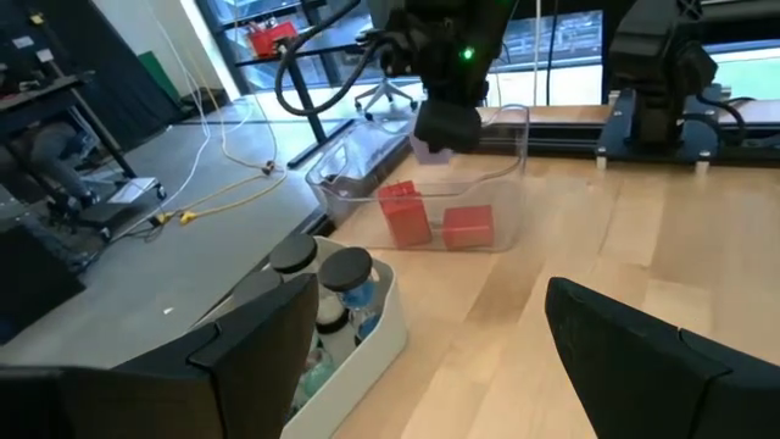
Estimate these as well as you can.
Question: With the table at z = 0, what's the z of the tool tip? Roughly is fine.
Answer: roughly 23 cm

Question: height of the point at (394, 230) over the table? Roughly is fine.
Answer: roughly 3 cm

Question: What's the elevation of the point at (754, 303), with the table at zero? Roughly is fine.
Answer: roughly 0 cm

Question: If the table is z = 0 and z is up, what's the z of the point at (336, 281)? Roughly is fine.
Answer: roughly 10 cm

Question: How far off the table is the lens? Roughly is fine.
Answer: roughly 31 cm

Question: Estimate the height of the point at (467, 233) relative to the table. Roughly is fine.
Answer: roughly 3 cm

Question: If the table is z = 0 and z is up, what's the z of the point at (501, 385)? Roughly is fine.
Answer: roughly 0 cm

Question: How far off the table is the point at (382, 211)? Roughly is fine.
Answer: roughly 6 cm

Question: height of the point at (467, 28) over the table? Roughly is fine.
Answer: roughly 23 cm

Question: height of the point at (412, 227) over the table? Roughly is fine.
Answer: roughly 4 cm

